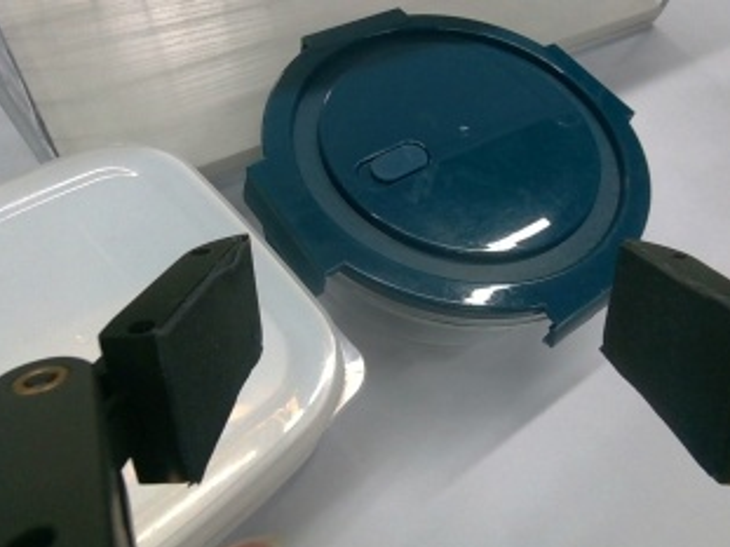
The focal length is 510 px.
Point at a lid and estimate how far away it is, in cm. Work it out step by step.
Pixel: (449, 179)
Edge pixels: (264, 129), (646, 210)
Span in pixels = sqrt((646 - 264)^2 + (210 - 129)^2) = 390 px
True span ≈ 14.1 cm
Depth = focal length * true span / span in pixels = 510 * 14.1 / 390 = 18.4 cm
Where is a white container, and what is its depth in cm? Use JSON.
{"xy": [34, 259], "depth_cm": 14.4}
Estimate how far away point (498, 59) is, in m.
0.212
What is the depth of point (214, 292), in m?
0.085
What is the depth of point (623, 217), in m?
0.181
